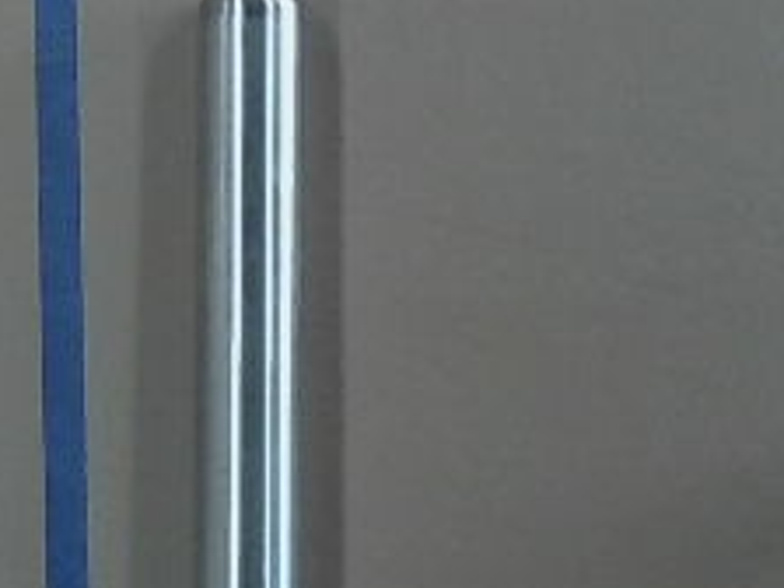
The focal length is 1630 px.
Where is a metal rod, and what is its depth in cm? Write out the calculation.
Location: (250, 19)
Opposite edges: (203, 358), (290, 359)
Size in pixels = sqrt((290 - 203)^2 + (359 - 358)^2) = 87 px
Physical size ≈ 2.0 cm
Distance from the camera = focal length * physical size / size in pixels = 1630 * 2.0 / 87 = 37.5 cm
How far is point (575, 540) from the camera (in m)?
0.394
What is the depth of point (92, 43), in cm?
38.2
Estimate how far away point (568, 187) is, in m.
0.395
